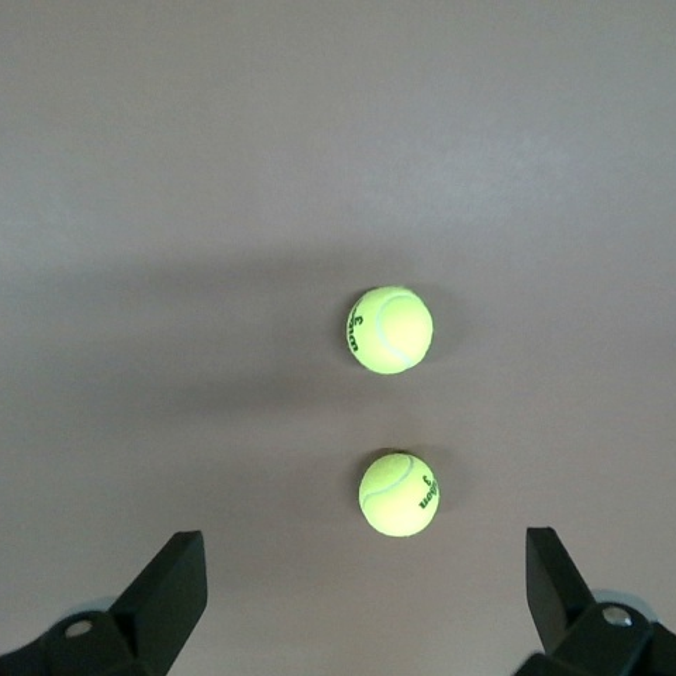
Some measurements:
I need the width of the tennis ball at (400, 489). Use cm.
Approximately 6.6 cm.
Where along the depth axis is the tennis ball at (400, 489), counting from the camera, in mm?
Maybe 442 mm.
